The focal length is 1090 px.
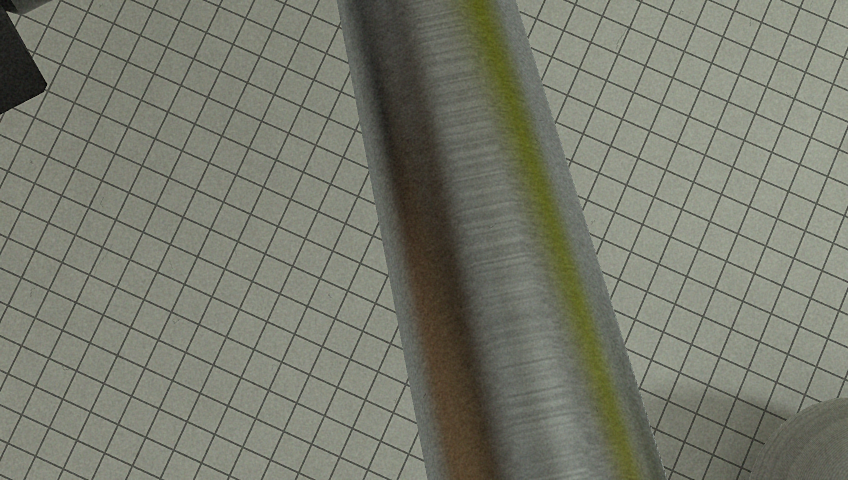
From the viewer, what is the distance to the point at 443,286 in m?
0.192

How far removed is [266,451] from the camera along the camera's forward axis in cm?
38.8

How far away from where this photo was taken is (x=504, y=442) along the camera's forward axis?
174mm

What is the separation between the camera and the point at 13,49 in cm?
27.2

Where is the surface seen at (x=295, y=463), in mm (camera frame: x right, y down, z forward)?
(-46, 79, 388)

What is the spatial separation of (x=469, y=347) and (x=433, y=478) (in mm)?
23

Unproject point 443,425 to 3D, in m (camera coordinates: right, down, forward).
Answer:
(0.003, 0.031, 0.183)

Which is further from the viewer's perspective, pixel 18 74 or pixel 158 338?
pixel 158 338

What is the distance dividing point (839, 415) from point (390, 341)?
152mm

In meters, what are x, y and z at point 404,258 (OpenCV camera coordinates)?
(-0.004, 0.003, 0.203)

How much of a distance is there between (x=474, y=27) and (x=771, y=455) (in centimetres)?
19.5

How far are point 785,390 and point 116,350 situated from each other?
241 mm

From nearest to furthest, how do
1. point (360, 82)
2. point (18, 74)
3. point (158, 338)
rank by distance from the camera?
point (360, 82) → point (18, 74) → point (158, 338)

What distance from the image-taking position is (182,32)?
15.96 inches

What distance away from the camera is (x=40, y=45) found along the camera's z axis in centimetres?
40.5

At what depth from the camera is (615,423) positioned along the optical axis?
176 mm

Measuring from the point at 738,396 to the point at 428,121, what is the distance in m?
0.226

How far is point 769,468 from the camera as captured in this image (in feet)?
1.131

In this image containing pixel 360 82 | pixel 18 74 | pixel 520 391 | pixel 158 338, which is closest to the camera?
pixel 520 391

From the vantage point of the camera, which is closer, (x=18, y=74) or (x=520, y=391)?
(x=520, y=391)

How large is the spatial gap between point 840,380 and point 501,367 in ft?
0.831

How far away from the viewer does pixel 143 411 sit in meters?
0.390

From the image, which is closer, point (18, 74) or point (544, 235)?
point (544, 235)
